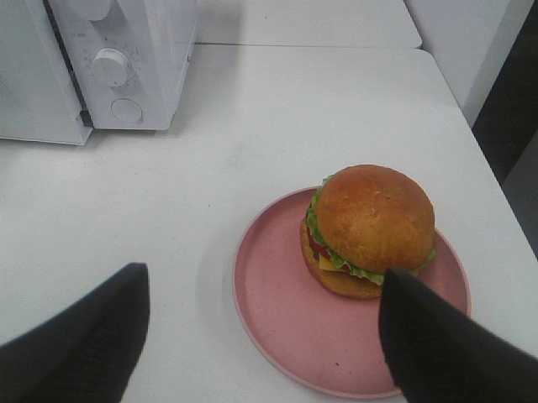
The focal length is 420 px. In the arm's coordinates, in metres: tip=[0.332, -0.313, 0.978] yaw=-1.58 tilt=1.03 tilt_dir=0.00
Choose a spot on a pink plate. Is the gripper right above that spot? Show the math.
Pink plate: pixel (277, 328)
Going straight down, the gripper lands: below the picture
Error right in the picture: about 0.009 m
Error up in the picture: about 0.071 m
Picture right, in the arm's axes = (cos(yaw), sin(yaw)) = (cos(-1.58), sin(-1.58)) = (-0.009, -1.000)
Picture up, in the arm's axes = (-sin(yaw), cos(yaw)) = (1.000, -0.009)
Move = error right * picture right + error up * picture up = 0.009 * (-0.009, -1.000) + 0.071 * (1.000, -0.009) = (0.071, -0.010) m
Target = tip + move = (0.332, -0.313) + (0.071, -0.010) = (0.403, -0.323) m
Length of the move = sqrt(0.071^2 + (-0.010)^2) = 0.072 m
Lined up (within 0.02 m)? 0.072 >= 0.02, so no
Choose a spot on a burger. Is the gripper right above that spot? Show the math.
Burger: pixel (371, 229)
Going straight down, the gripper lands: below the picture
Error right in the picture: about 0.078 m
Error up in the picture: about 0.116 m
Picture right, in the arm's axes = (cos(yaw), sin(yaw)) = (cos(-1.58), sin(-1.58)) = (-0.009, -1.000)
Picture up, in the arm's axes = (-sin(yaw), cos(yaw)) = (1.000, -0.009)
Move = error right * picture right + error up * picture up = 0.078 * (-0.009, -1.000) + 0.116 * (1.000, -0.009) = (0.115, -0.079) m
Target = tip + move = (0.332, -0.313) + (0.115, -0.079) = (0.447, -0.392) m
Length of the move = sqrt(0.115^2 + (-0.079)^2) = 0.140 m
Lined up (within 0.02 m)? 0.140 >= 0.02, so no
